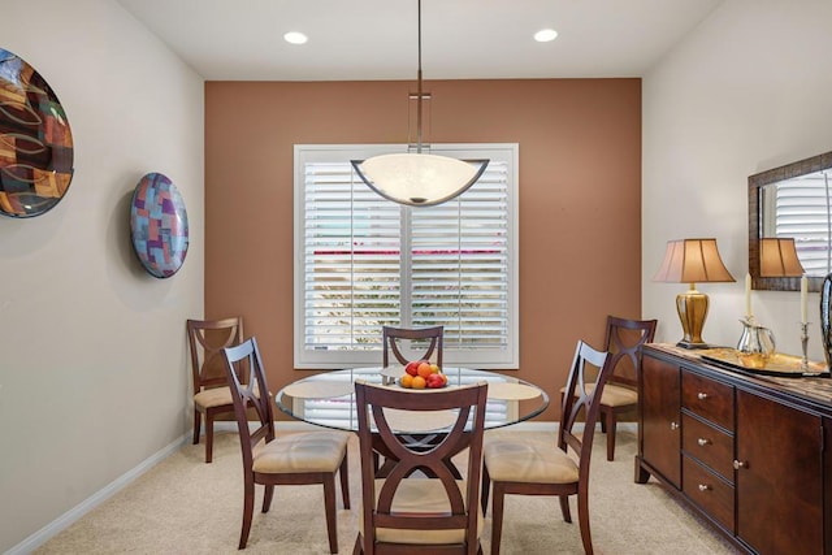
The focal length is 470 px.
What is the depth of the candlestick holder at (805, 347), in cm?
201.2
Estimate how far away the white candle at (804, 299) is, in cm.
194.4
